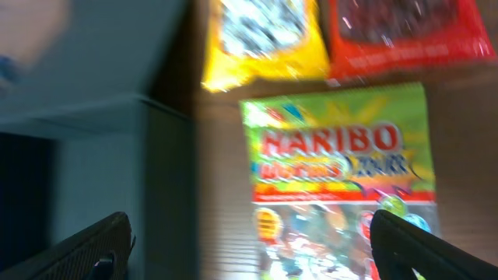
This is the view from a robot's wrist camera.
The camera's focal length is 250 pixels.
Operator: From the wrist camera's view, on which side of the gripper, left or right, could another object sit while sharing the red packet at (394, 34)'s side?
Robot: Right.
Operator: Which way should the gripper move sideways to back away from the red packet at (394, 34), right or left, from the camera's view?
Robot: Left.
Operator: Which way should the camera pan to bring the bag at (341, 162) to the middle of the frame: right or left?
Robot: Right.
